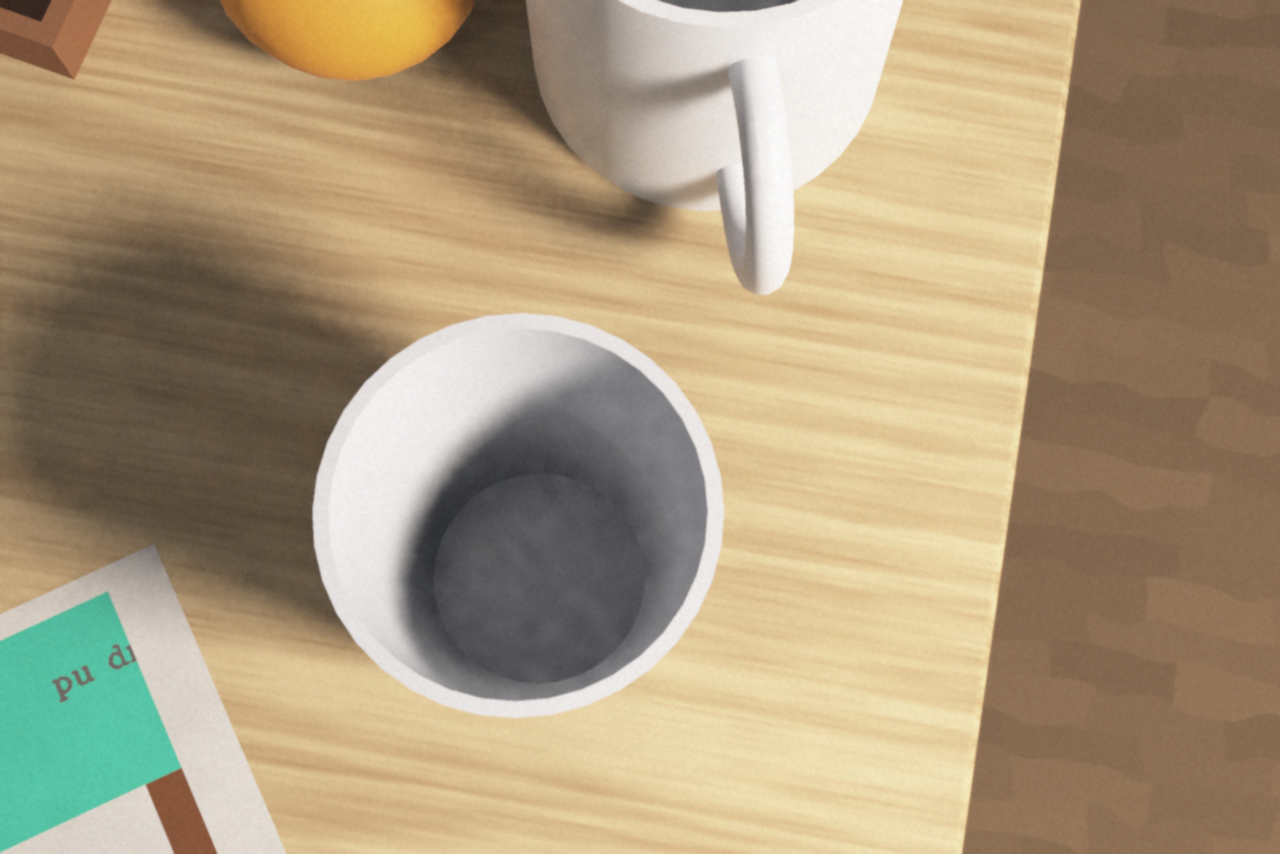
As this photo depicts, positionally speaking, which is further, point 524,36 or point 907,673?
point 524,36

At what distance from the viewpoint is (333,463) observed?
1.244 ft

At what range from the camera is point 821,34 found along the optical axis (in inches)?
15.46

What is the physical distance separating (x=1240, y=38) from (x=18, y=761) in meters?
1.066

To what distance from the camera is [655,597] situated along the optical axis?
1.413 feet

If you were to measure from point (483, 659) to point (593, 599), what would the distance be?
28 mm

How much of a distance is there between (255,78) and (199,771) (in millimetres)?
168

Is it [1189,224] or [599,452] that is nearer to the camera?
[599,452]

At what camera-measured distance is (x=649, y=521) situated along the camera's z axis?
0.440 meters

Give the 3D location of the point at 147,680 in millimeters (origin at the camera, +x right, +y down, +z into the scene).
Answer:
(-112, 58, 455)

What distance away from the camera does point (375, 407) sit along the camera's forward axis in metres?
0.386

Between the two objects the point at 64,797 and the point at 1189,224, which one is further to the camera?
the point at 1189,224

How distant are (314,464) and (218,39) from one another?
0.111 meters

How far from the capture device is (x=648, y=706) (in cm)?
45.4

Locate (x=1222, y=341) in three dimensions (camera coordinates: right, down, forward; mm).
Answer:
(370, -54, 1264)

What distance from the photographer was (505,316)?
386mm

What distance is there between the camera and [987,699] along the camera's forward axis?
1212mm

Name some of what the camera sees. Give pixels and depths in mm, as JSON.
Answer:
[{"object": "cup", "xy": [518, 515], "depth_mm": 460}]
